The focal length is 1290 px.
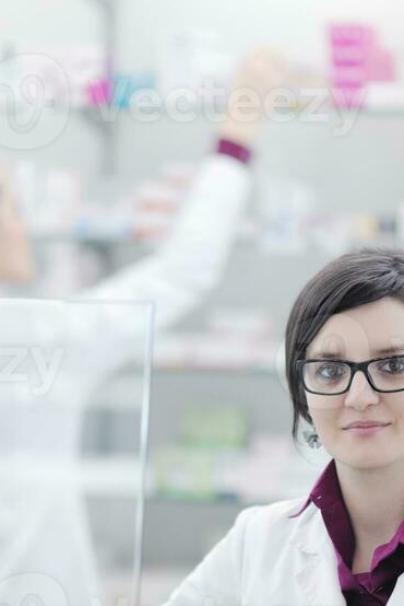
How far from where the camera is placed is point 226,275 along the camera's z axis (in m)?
4.31

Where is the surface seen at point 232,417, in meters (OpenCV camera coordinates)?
(0.09, 0.36, 4.03)

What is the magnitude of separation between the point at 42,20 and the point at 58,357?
2.69m

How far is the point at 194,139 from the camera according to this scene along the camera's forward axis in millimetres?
4415

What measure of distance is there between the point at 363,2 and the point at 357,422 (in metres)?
2.93

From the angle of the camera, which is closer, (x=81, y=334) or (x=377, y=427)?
(x=377, y=427)

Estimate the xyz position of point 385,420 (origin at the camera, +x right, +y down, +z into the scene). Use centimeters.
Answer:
(22, 14, 153)

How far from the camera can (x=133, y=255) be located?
4.30 m

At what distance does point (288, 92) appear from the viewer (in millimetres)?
3797

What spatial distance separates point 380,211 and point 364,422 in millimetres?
2740

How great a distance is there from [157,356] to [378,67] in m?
1.08

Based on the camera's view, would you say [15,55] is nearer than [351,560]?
No

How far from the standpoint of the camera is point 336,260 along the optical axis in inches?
63.1

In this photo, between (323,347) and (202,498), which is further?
(202,498)

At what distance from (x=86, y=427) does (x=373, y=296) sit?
3.73 feet

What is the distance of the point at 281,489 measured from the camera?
373 centimetres

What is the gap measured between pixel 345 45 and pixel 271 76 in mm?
243

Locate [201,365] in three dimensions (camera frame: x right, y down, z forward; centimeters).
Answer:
(0, 19, 389)

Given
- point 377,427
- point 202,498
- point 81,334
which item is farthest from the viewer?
point 202,498

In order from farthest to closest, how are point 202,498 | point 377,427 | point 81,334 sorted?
point 202,498
point 81,334
point 377,427

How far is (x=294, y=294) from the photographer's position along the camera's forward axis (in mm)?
4226

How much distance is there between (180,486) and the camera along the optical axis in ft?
12.6

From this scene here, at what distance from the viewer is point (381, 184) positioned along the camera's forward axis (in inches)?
166
